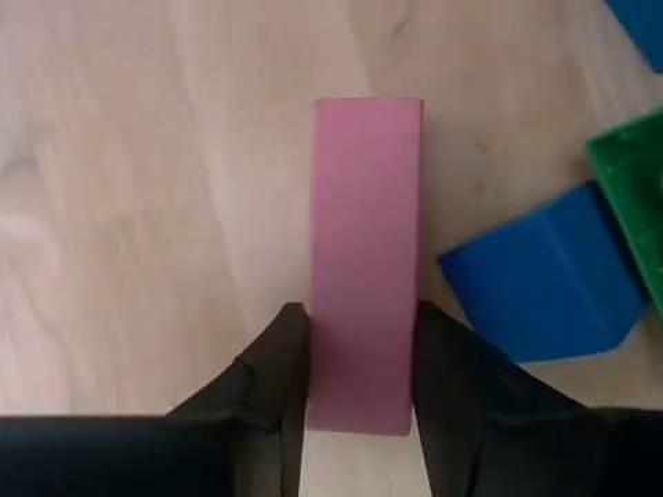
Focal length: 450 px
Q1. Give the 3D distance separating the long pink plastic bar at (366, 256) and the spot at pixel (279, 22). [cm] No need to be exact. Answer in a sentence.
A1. Measured point to point, the long pink plastic bar at (366, 256) and the spot at pixel (279, 22) are 6 cm apart.

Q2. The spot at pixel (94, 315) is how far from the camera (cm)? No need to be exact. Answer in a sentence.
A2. The spot at pixel (94, 315) appears at a camera distance of 11 cm.

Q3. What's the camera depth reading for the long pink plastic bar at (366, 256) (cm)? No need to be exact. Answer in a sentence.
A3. The z-distance from the camera to the long pink plastic bar at (366, 256) is 9 cm.

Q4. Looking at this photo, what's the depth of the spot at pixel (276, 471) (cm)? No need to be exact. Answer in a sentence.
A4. The distance between the lens and the spot at pixel (276, 471) is 6 cm.

